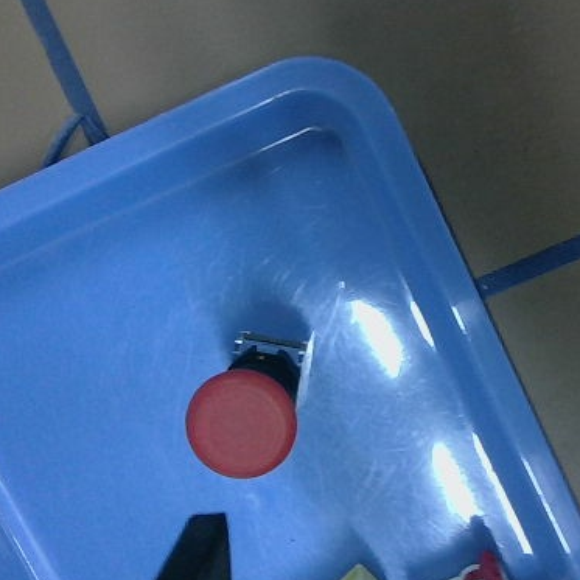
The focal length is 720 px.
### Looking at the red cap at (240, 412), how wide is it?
roughly 3.6cm

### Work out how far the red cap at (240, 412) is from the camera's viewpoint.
Maybe 23.5cm.

